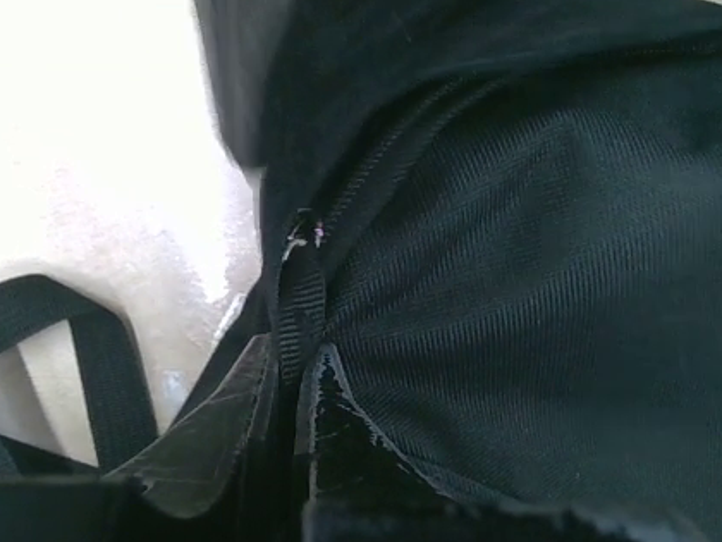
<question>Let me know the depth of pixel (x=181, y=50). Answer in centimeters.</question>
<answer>27</answer>
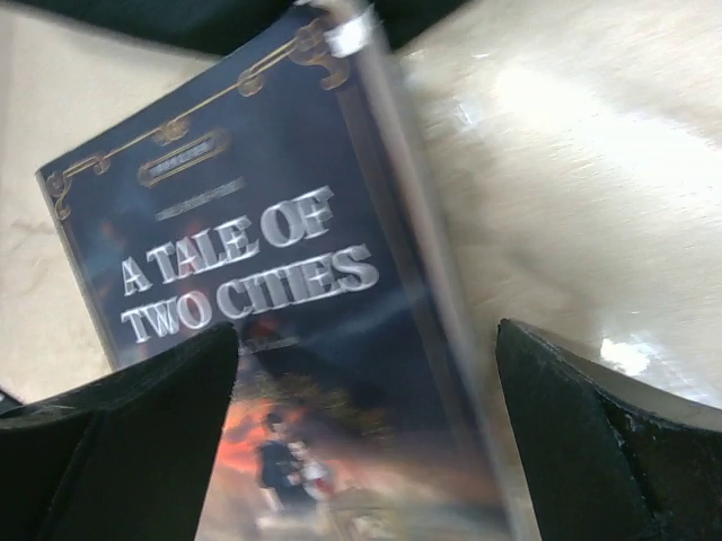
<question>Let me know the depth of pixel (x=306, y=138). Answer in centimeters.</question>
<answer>13</answer>
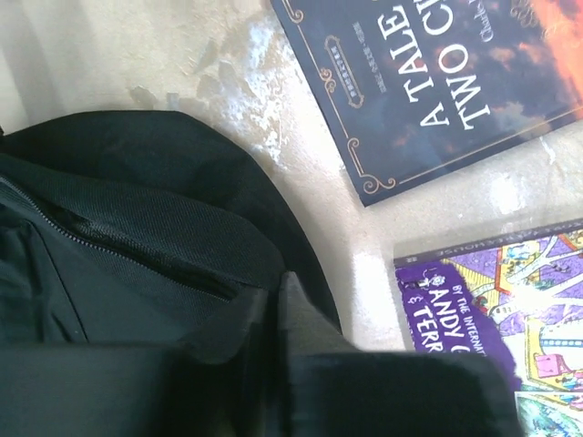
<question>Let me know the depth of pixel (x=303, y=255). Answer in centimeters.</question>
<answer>22</answer>
